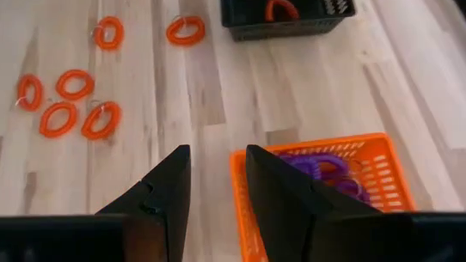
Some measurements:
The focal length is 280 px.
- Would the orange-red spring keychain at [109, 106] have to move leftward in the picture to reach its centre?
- No
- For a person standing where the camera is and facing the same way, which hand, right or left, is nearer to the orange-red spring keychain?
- Left
